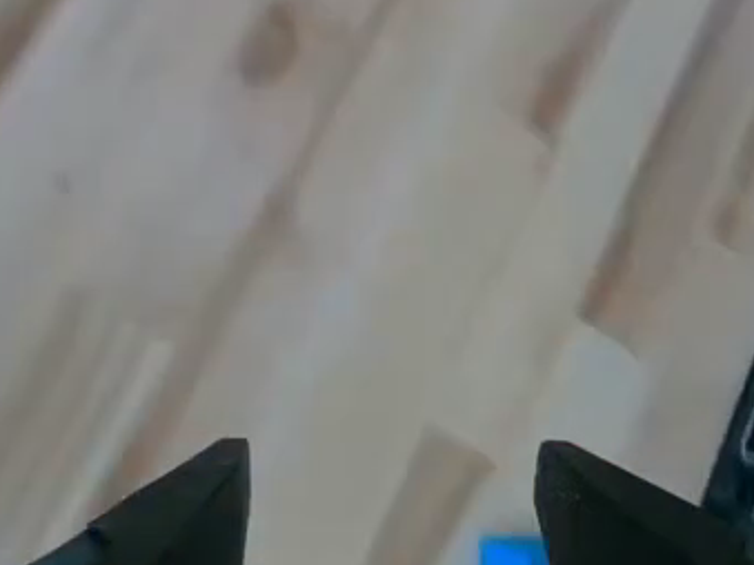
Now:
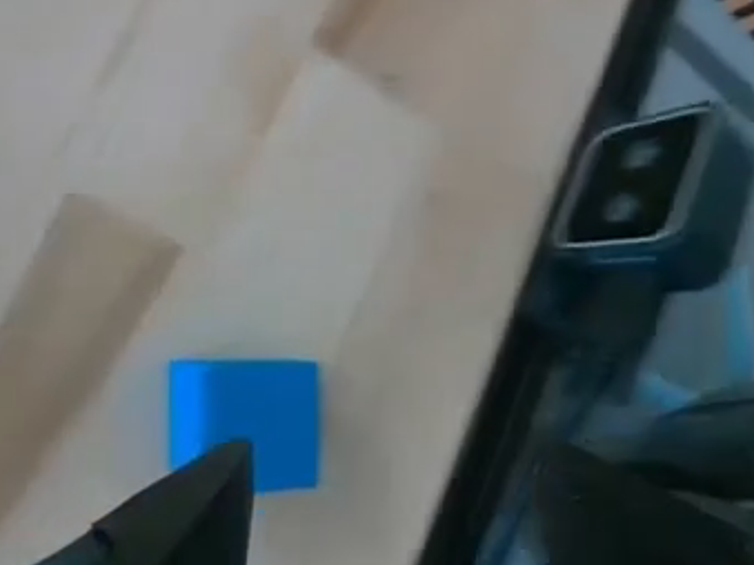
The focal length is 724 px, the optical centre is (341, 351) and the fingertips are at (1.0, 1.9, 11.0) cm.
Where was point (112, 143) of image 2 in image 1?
[452, 392]
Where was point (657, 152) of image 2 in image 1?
out of view
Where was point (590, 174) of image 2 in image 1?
out of view
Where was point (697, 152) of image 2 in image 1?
out of view
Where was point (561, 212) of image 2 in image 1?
[744, 427]
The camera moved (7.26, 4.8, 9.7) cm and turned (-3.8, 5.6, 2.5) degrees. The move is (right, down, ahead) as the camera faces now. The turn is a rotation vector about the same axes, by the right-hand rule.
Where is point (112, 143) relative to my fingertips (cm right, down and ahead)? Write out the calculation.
Same point in image 1: (452, 392)
Lens distortion: small
Corrected for the turn = (452, 392) rotated by (3.8, -5.6, -2.5) degrees = (381, 340)
Disparity in x = 381 - 112 = 269 px
Pixels from centre = 381 - 341 = 40 px
Depth = (focal length * move right - pixels from centre * move ahead) / disparity = (724 * 7.26 - 40 * 9.7) / 269 = (5256.24 - 388) / 269 = 4868.24 / 269 = 18.1 cm
Right of the camera = (x - centre x) * depth / focal length = (112 - 341) * 18.1 / 724 = -5.7 cm
Down from the camera = (y - centre y) * depth / focal length = (143 - 351) * 18.1 / 724 = -5.2 cm
Offset = (right, down, depth) - fingertips = (-5.7, -5.2, 18.1) - (1.0, 1.9, 11.0) = (-6.7, -7.1, 7.1) cm
Between the fingers? no
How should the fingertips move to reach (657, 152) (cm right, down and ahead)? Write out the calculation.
Same point in image 1: out of view, so can't triangulate
Depth by eye ~ 19.9 cm
Right of the camera = (x - centre x) * depth / focal length = (657 - 341) * 19.9 / 724 = 8.7 cm
Down from the camera = (y - centre y) * depth / focal length = (152 - 351) * 19.9 / 724 = -5.5 cm
Offset = (right, down, depth) - fingertips = (8.7, -5.5, 19.9) - (1.0, 1.9, 11.0) = (7.7, -7.4, 8.9) cm
Between the fingers? no
